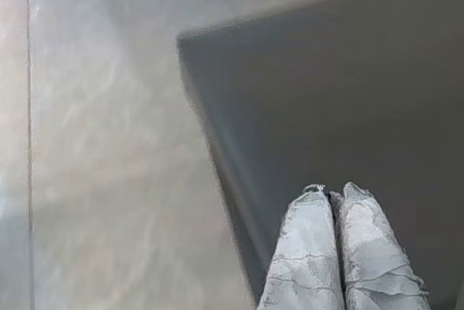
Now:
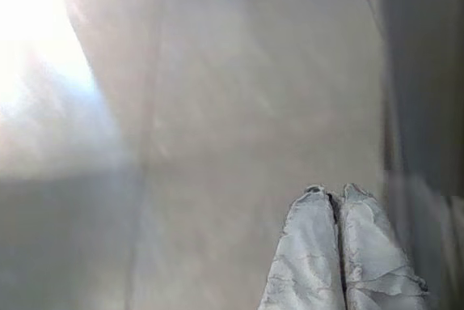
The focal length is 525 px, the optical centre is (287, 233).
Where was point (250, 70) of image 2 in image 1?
[130, 102]
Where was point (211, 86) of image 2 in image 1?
[91, 122]
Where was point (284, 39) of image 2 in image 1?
[160, 67]
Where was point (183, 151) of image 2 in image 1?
[70, 193]
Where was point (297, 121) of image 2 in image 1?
[183, 150]
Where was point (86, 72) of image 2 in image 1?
out of view
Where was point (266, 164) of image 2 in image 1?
[157, 197]
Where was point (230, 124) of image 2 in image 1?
[116, 159]
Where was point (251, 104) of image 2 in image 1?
[135, 136]
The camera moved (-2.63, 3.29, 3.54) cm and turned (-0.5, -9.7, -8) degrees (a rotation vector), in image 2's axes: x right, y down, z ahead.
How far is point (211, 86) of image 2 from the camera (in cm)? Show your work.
In image 1: (91, 122)
Lens distortion: small
Without the rotation = (91, 122) rotated by (0.5, 9.7, 8) degrees = (203, 103)
Shift in y = 103 - 86 = 17 px
Pixels from centre = 103 - 233 = -130 px
Depth = (focal length * move down - pixels from centre * move ahead) / shift = (525 * 3.29 - (-130) * 3.54) / 17 = (1727.25 - (-460.2)) / 17 = 2187.45 / 17 = 128.7 cm
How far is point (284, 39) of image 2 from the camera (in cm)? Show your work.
In image 1: (160, 67)
Lens distortion: small
Without the rotation = (160, 67) rotated by (0.5, 9.7, 8) degrees = (275, 56)
Shift in y = 56 - 39 = 17 px
Pixels from centre = 56 - 233 = -177 px
Depth = (focal length * move down - pixels from centre * move ahead) / shift = (525 * 3.29 - (-177) * 3.54) / 17 = (1727.25 - (-626.58)) / 17 = 2353.83 / 17 = 138.5 cm
